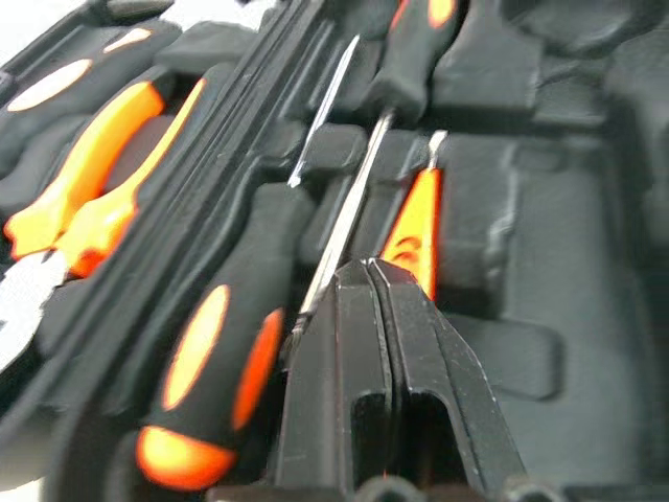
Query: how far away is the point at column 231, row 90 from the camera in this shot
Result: 15 cm.
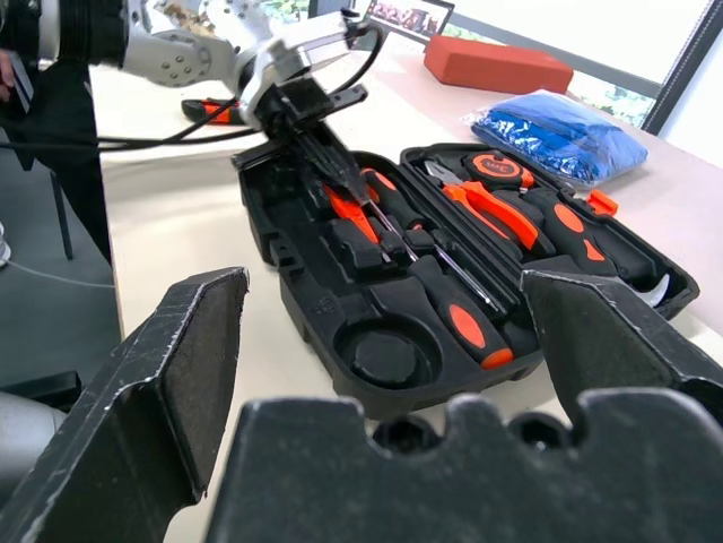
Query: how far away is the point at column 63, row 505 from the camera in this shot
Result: 5 cm.
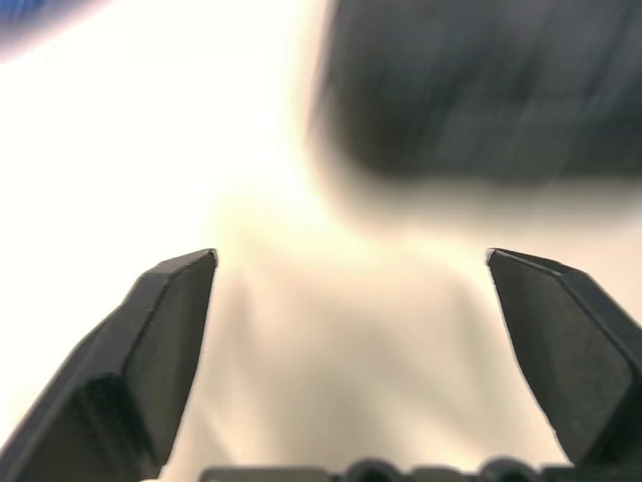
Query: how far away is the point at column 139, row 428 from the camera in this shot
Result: 6 cm.
